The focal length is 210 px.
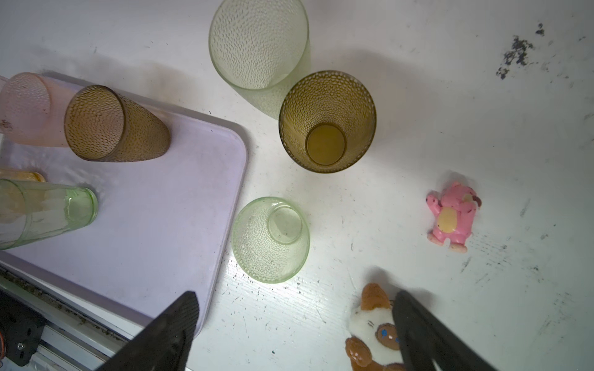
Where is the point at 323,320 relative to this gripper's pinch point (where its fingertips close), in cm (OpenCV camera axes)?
(3.5, 10.9, 16.3)

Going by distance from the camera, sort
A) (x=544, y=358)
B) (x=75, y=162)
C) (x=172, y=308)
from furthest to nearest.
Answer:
(x=75, y=162)
(x=544, y=358)
(x=172, y=308)

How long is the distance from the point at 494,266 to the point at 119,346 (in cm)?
50.1

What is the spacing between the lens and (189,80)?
11.35 inches

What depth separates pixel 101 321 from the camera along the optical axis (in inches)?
12.42

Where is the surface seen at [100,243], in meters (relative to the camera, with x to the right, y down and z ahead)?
(-0.282, 0.083, 0.300)

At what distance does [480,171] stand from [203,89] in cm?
35.6

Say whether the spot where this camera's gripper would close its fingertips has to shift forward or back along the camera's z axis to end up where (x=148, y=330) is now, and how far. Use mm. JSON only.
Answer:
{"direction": "back", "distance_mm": 25}

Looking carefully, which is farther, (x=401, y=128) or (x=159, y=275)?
(x=159, y=275)

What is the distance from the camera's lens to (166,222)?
286 mm

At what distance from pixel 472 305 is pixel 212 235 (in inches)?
12.58

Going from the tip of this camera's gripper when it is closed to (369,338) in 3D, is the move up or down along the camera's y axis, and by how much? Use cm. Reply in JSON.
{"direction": "down", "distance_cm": 10.3}

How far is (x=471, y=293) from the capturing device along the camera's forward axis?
0.770 ft

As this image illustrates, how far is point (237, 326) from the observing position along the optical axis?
0.893 feet

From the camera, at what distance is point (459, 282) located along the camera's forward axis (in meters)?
0.24

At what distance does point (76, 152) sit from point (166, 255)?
0.490 ft

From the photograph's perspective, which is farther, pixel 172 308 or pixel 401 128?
pixel 401 128

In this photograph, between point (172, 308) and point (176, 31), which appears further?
point (176, 31)

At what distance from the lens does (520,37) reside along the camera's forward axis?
9.17 inches

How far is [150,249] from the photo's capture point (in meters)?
0.29

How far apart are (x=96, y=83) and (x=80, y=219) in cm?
18.8

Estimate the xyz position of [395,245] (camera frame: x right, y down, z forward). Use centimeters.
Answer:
(11.7, 7.0, 24.7)

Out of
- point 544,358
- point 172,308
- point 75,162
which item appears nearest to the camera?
point 172,308

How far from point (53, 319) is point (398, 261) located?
19.78 inches

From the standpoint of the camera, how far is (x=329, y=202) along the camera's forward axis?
25.9 cm

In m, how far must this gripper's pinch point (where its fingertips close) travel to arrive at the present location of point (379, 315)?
0.17

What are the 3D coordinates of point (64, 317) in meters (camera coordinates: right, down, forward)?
(-0.354, 0.193, 0.318)
